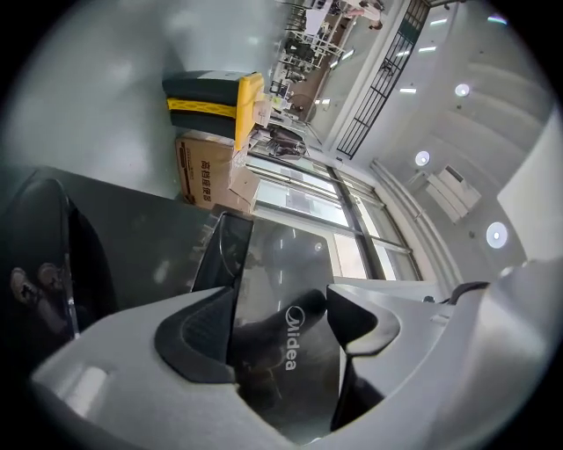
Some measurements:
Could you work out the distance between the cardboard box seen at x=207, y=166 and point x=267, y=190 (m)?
It's about 1.288 metres.

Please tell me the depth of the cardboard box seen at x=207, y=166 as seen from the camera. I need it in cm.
Depth: 89.6 centimetres.

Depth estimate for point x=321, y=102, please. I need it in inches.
Its depth is about 211.1 inches.

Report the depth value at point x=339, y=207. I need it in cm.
254.0 centimetres from the camera.

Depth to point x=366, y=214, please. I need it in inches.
Estimated at 113.9 inches.

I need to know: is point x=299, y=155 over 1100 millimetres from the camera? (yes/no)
Yes.

